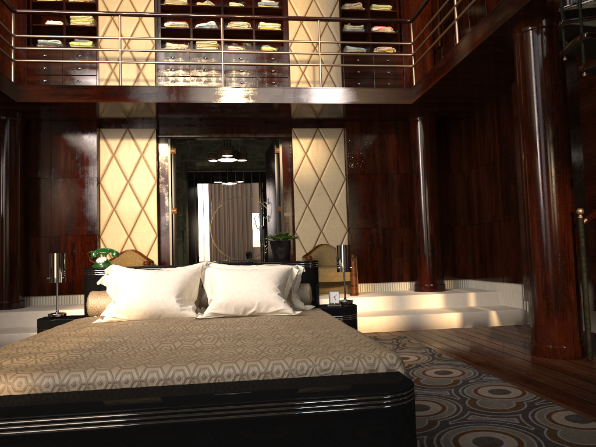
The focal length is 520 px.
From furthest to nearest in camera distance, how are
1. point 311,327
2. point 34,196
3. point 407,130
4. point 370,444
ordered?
point 407,130, point 34,196, point 311,327, point 370,444

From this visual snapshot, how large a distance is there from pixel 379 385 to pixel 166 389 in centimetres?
59

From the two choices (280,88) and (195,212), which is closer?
(280,88)

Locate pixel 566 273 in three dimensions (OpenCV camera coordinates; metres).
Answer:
(1.69, 0.31, 3.26)

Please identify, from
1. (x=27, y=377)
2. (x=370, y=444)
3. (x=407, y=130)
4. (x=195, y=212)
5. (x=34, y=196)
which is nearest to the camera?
(x=370, y=444)

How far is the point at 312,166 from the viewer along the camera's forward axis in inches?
230

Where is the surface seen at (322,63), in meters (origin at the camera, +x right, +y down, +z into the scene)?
(0.28, -1.84, 5.93)

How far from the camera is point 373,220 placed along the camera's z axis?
5775mm

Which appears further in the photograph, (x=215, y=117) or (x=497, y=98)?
(x=215, y=117)

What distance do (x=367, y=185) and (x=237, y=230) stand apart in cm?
250

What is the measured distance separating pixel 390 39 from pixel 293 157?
79.6 inches

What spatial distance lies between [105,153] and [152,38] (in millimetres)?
1349

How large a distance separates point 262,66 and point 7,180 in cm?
291

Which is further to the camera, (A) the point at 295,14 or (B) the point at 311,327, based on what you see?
(A) the point at 295,14

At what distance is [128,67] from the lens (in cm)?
565

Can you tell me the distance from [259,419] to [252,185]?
6467 millimetres

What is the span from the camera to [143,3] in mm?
5721

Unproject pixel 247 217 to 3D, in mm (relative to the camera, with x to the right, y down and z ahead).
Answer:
(-743, -90, 7619)

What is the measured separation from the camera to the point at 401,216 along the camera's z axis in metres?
5.82

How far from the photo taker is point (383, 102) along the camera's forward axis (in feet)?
17.1

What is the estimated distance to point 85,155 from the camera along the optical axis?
5.45m

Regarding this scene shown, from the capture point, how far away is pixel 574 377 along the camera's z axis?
9.05 feet

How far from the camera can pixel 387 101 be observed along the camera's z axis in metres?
5.21
